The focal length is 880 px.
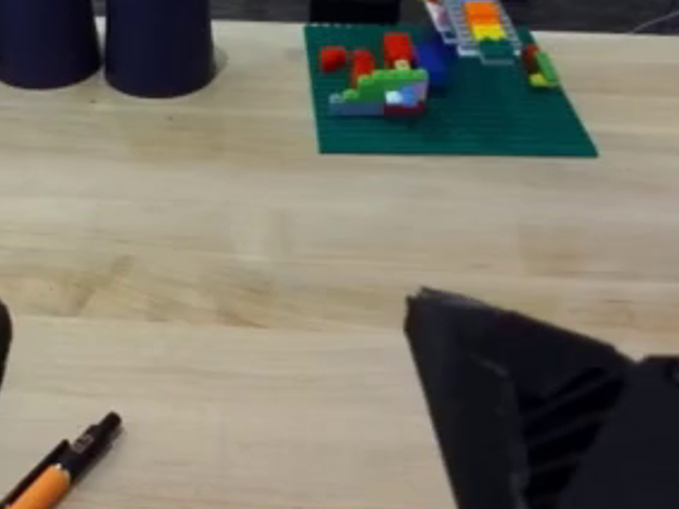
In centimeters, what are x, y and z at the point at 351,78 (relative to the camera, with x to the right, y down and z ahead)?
(0.6, -11.3, 56.9)

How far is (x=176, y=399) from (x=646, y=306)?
22.7cm

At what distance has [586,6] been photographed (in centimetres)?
284.3

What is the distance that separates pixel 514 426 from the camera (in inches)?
5.71

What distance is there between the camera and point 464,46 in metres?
0.491

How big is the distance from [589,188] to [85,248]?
276 millimetres

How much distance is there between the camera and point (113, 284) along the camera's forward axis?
16.25 inches

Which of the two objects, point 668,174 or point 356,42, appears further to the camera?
point 356,42

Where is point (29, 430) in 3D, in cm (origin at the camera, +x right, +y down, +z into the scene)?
(-12.5, 7.2, 34.2)

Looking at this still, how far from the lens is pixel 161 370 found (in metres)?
0.375

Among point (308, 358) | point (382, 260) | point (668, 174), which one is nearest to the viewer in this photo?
point (308, 358)

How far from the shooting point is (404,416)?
1.218 ft

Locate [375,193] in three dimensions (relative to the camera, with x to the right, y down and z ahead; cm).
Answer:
(1.8, -3.4, 49.0)

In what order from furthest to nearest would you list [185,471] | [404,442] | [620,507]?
[404,442]
[185,471]
[620,507]

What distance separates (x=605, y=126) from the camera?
0.564 meters

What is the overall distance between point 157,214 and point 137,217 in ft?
0.034

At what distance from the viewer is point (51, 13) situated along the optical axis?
20.53 inches

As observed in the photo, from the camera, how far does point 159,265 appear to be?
0.427 meters

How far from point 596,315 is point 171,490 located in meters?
0.216

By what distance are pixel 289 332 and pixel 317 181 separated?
0.120m

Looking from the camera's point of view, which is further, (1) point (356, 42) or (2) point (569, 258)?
(1) point (356, 42)

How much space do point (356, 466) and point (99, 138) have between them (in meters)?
0.266

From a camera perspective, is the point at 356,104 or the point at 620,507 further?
the point at 356,104
